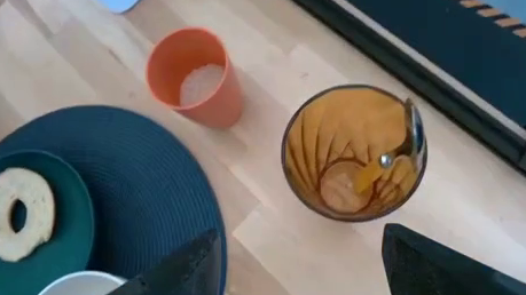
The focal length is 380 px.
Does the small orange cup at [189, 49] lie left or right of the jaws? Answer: Left.
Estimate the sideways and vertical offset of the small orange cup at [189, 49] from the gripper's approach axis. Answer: 3.3 in to the left / 2.1 in up.
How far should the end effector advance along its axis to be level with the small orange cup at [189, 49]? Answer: Roughly 11.7 in.
